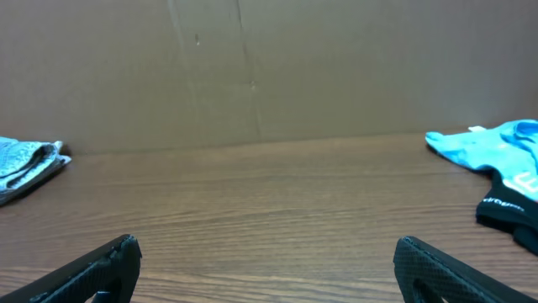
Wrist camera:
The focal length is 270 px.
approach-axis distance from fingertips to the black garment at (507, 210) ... 19.2 cm
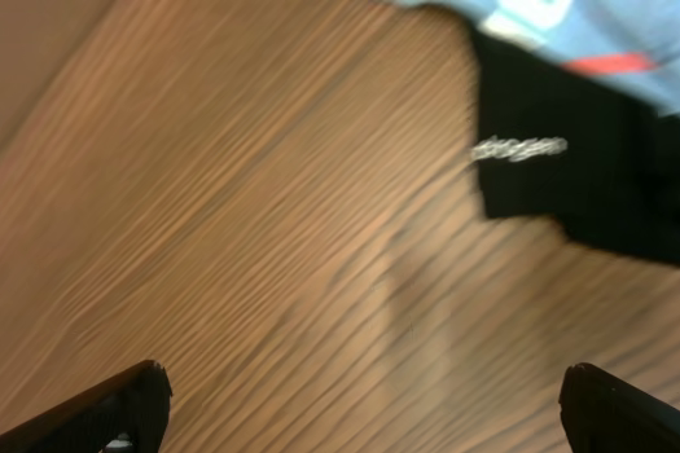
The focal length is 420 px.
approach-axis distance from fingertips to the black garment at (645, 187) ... 11.1 cm
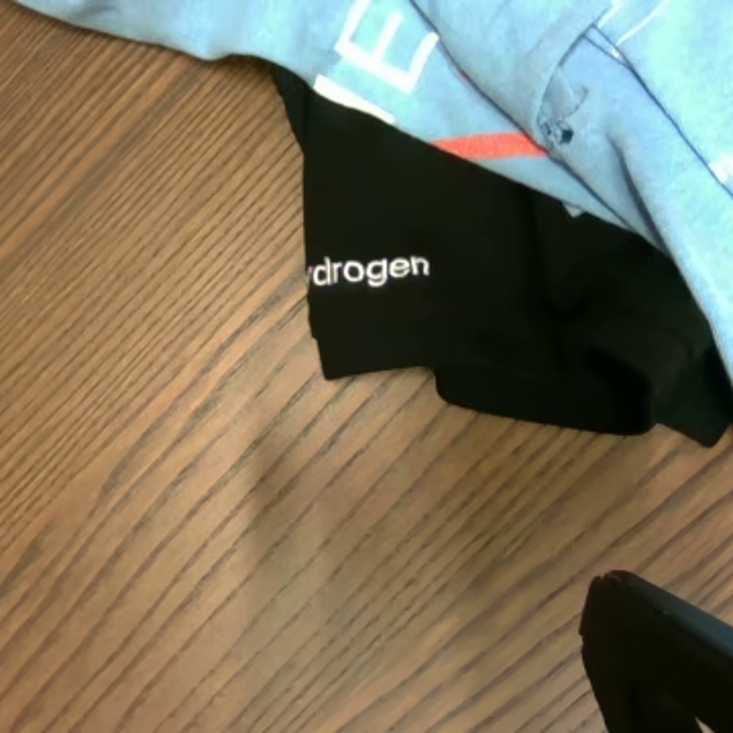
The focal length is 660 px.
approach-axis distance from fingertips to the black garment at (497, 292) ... 13.3 cm
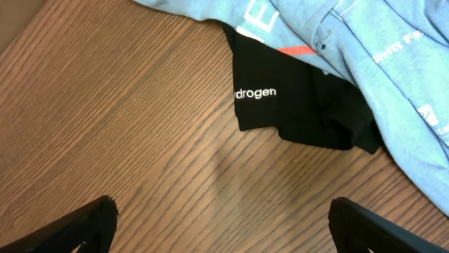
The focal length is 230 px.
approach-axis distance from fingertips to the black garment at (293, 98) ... 13.5 cm
